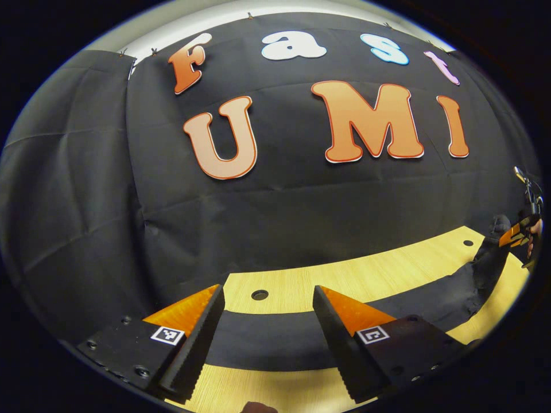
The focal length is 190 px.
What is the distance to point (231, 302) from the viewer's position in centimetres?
52.4

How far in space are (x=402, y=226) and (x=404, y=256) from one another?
0.126 meters

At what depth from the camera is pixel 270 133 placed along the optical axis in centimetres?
56.9

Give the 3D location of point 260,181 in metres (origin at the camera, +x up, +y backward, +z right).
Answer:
(0.098, -0.625, -0.052)

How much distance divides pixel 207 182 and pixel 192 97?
42.6cm

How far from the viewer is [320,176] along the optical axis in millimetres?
576

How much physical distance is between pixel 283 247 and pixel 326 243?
164 mm

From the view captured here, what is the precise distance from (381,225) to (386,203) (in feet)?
0.299

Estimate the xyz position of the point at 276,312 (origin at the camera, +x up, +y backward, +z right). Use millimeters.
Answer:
(-345, -443, 6)

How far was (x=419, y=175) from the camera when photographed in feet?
1.558

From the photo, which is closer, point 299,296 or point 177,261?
point 299,296

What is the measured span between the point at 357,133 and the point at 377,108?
13.0 centimetres

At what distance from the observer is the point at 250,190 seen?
64.3 cm

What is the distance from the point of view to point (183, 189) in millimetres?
682

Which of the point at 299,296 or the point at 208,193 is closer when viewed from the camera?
the point at 299,296

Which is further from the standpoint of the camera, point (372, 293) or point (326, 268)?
point (326, 268)

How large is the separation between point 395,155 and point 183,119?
2.646 feet

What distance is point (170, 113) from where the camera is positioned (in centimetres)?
60.4

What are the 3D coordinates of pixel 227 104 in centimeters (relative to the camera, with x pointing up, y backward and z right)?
(42.8, -56.0, -17.0)

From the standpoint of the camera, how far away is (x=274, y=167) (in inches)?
23.64

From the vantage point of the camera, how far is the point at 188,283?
0.718 m
